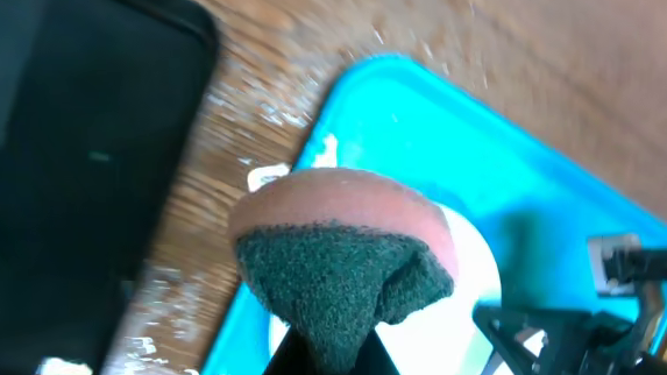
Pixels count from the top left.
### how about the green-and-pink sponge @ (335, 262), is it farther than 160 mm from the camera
nope

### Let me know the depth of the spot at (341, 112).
About 27.5 cm from the camera.

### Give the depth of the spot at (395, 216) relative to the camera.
It's 7.8 cm away.

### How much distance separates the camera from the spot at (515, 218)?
It's roughly 33.2 cm from the lens.

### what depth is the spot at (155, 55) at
Depth: 23.7 cm.

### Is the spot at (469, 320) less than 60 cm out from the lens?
yep

